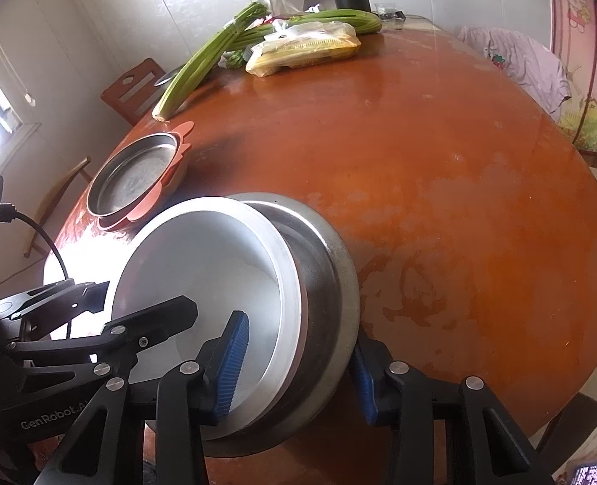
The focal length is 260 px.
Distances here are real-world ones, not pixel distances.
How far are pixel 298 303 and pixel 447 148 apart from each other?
0.675 ft

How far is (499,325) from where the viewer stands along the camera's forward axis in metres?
0.112

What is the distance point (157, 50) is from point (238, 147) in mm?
1308

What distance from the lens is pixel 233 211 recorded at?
113mm

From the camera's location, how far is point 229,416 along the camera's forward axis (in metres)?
0.075

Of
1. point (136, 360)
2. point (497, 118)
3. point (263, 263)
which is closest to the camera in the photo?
point (136, 360)

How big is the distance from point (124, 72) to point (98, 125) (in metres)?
0.381

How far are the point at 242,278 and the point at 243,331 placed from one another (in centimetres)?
4.0

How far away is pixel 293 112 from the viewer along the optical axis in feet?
0.977

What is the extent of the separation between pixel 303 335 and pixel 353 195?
13.5 centimetres

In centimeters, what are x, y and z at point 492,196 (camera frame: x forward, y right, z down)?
(15.9, 15.1, -3.7)

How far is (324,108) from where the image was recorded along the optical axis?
28.5 centimetres

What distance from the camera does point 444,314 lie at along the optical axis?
12.7 cm

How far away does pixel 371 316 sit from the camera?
0.460 ft

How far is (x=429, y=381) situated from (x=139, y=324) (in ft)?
0.394

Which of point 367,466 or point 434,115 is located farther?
point 434,115

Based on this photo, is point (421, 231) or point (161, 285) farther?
point (421, 231)

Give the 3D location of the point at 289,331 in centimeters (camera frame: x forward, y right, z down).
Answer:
(8.4, -0.3, 3.0)

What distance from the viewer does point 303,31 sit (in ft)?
1.271

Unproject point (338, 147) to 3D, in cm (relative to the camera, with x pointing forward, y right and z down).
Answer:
(23.3, 3.7, -9.0)

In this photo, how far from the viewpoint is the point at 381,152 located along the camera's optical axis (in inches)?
8.45

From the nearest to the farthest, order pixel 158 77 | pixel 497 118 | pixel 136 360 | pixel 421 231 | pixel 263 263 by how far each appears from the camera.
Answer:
pixel 136 360, pixel 263 263, pixel 421 231, pixel 497 118, pixel 158 77

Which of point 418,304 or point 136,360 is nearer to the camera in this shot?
point 136,360
